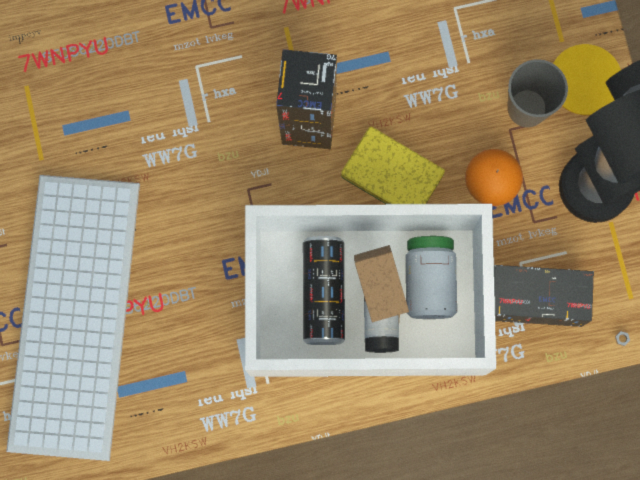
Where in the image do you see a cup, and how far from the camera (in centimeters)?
(535, 92), 189.1 centimeters

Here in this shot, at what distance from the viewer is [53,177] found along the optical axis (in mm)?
1867

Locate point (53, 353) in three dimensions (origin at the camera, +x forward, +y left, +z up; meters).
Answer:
(1.830, 0.339, -0.145)

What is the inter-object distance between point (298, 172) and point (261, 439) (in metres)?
0.349

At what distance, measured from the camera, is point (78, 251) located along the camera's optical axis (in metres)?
1.848

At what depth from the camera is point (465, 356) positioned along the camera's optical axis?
1.837 m

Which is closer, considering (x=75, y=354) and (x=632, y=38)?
(x=75, y=354)

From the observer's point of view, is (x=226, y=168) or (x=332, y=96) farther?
(x=226, y=168)

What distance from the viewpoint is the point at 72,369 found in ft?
5.983

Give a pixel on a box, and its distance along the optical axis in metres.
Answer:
(380, 283), 1.707 metres

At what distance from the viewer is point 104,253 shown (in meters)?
1.847

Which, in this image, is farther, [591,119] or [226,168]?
[226,168]

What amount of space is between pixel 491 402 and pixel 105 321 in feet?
3.708

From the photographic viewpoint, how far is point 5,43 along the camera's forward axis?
191.1cm

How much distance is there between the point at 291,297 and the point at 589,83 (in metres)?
0.483

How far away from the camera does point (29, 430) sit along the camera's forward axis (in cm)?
181.5

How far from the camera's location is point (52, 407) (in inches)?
71.50

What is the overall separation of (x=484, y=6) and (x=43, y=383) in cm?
75.9

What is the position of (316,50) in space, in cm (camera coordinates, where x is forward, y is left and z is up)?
(190.6, 0.5, 25.1)
